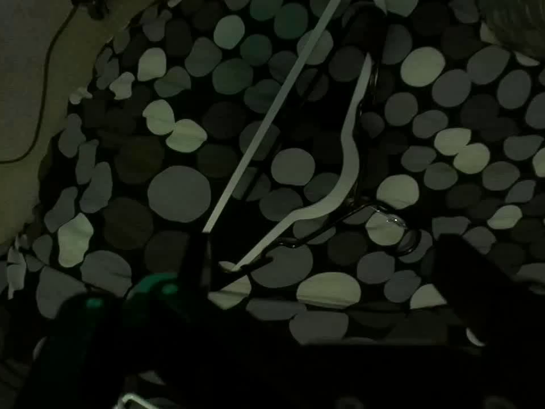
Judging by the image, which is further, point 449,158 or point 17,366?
point 17,366

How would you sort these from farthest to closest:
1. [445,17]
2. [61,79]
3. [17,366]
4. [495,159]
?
1. [61,79]
2. [17,366]
3. [495,159]
4. [445,17]

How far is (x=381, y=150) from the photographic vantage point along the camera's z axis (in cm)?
53.4

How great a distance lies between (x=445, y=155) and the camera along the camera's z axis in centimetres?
53.7

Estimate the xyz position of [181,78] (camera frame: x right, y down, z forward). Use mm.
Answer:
(-119, -164, 535)

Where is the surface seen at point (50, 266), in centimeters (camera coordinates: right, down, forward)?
(-34.1, 9.5, 61.8)

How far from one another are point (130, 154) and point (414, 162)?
0.38 meters

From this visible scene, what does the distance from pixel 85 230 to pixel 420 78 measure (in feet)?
1.62

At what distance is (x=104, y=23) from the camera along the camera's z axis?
1.17 m

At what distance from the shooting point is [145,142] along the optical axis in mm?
559

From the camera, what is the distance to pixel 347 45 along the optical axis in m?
0.49

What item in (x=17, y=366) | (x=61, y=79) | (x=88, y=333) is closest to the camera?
(x=88, y=333)

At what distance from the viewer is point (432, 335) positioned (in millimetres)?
615

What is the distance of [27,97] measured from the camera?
121.9cm

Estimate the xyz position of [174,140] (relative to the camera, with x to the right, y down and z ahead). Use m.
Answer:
(-0.131, -0.085, 0.543)

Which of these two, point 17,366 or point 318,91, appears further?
point 17,366

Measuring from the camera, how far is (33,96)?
121.8cm

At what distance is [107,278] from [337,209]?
0.34 m

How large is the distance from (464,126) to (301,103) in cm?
20.0

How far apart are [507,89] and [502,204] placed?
145 millimetres

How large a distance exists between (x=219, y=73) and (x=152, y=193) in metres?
0.18

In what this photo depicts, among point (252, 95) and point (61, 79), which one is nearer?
point (252, 95)

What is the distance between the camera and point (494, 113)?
521mm
